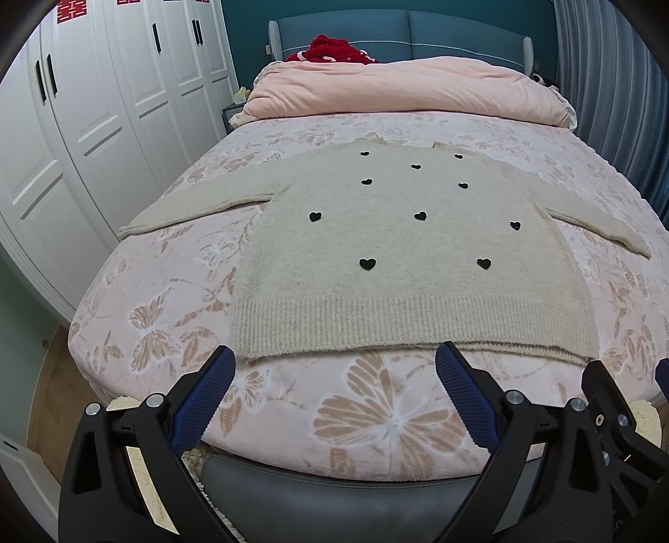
Operator: Can you tell how far the folded pink duvet at pixel <402, 92> is from the camera? I need it in inches. Answer in JSON.
Robot: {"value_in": 31.1}
Operator: The surface at <359, 447> — depth? I need it in inches. Answer in JSON.
Robot: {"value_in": 7.4}
Operator: Of the bed at pixel <376, 422> and the beige knit sweater at pixel <397, 251>, which lies nearer to the camera? Answer in JSON.
Robot: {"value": "bed"}
Operator: Range to the surface at <536, 171>? I need it in inches. Answer in JSON.
Robot: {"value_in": 19.1}
